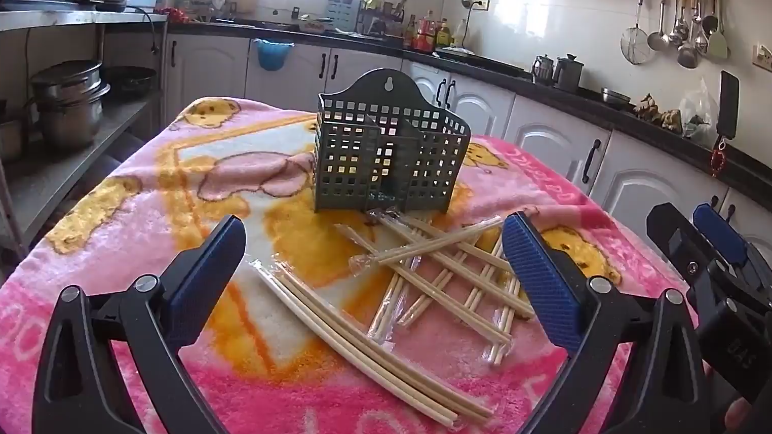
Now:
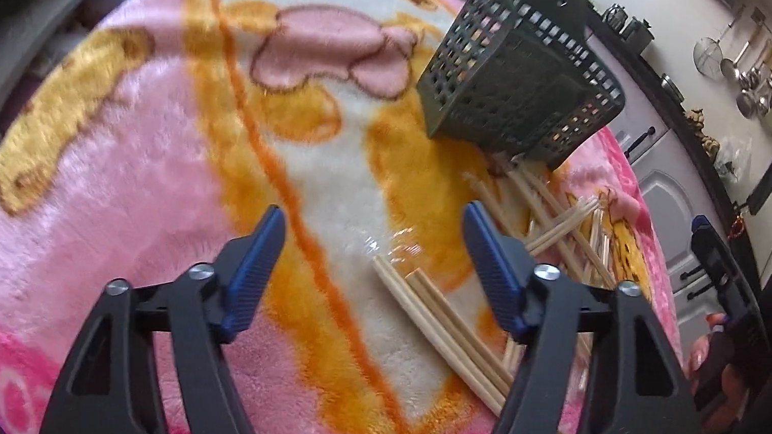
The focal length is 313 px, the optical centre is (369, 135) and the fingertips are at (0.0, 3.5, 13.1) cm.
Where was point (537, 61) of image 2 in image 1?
[357, 137]
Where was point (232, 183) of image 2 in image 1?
[183, 240]
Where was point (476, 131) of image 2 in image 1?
[350, 200]
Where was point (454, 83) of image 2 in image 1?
[317, 173]
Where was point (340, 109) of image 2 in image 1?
[250, 205]
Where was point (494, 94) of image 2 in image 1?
[343, 169]
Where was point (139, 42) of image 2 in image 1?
[133, 183]
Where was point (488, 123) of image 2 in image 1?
[354, 191]
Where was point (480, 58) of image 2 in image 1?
[319, 150]
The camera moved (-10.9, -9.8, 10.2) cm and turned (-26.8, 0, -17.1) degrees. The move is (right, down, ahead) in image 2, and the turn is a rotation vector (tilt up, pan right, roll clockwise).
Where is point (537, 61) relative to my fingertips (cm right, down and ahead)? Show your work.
Same point in image 1: (357, 137)
Lens distortion: too large to triangulate
Depth ≈ 19.3 cm
Right of the camera ≈ 11.9 cm
Down from the camera ≈ -5.2 cm
From the fingertips = (right, down, depth) - fingertips = (11.9, -5.2, 19.3) - (0.0, 3.5, 13.1) = (11.9, -8.7, 6.2) cm
Between the fingers? no
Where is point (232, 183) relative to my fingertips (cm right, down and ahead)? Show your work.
Same point in image 1: (183, 240)
Lens distortion: too large to triangulate
Depth ≈ 14.9 cm
Right of the camera ≈ -7.0 cm
Down from the camera ≈ 2.5 cm
From the fingertips = (right, down, depth) - fingertips = (-7.0, 2.5, 14.9) - (0.0, 3.5, 13.1) = (-7.0, -1.0, 1.8) cm
Between the fingers? no
